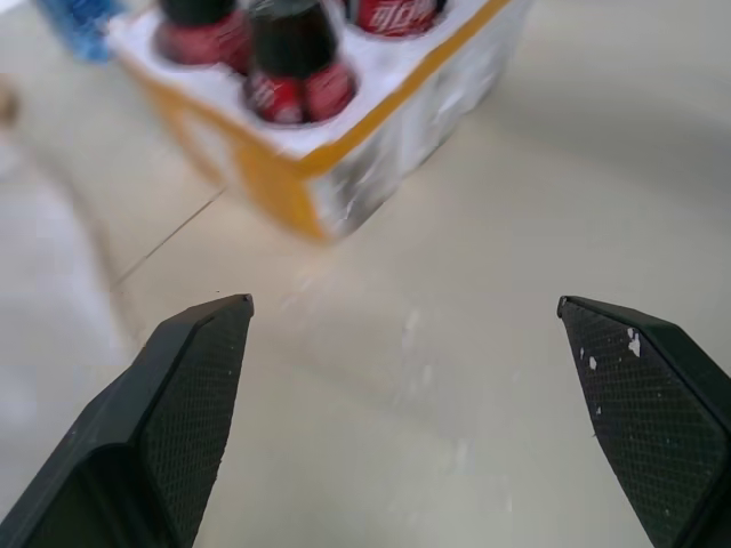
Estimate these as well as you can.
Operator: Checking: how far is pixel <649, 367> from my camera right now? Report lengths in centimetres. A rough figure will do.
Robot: Estimated at 7 centimetres.
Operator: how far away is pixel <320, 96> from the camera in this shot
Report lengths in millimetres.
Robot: Close to 225 millimetres.
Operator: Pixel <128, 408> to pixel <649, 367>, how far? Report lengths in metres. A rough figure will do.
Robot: Around 0.08 metres.
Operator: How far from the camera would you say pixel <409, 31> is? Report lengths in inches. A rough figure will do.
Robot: 10 inches or so.
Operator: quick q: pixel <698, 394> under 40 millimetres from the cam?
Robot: No.
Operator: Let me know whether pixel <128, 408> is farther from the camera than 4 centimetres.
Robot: Yes.
